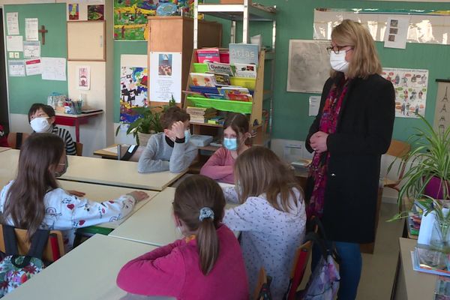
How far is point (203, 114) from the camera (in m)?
3.783
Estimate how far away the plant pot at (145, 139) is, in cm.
375.2
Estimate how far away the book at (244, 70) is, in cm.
357.2
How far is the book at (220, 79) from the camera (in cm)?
360.5
